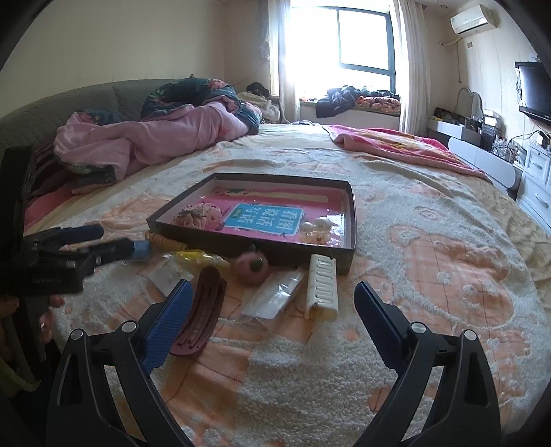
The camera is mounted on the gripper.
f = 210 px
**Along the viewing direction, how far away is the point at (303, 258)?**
Roughly 23.7 centimetres.

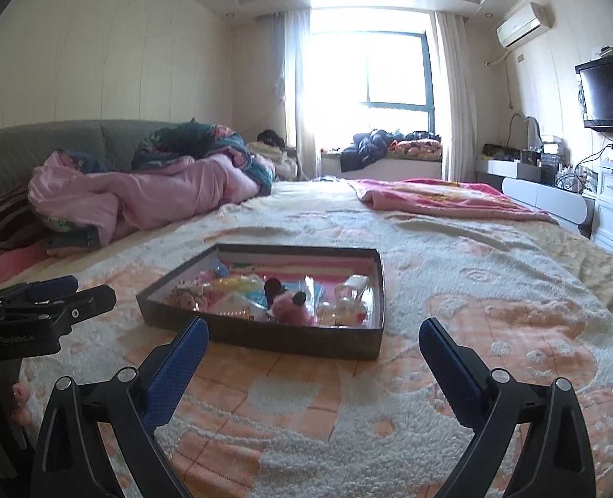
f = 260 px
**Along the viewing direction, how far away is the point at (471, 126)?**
Roughly 226.8 centimetres.

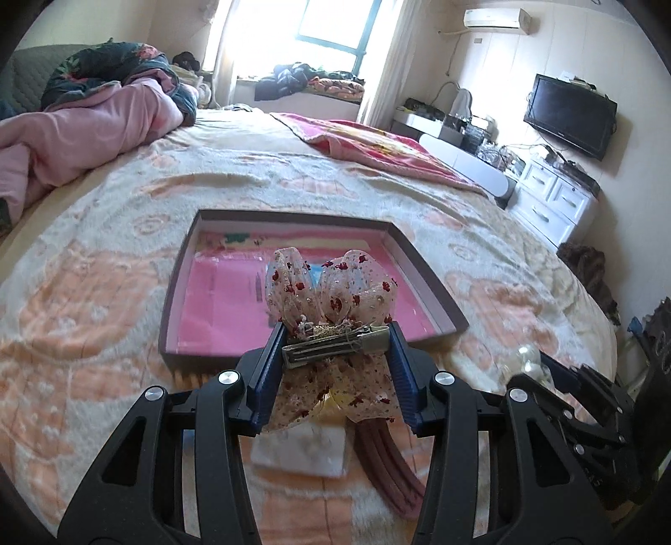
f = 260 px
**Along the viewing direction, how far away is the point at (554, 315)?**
Roughly 39.4 centimetres.

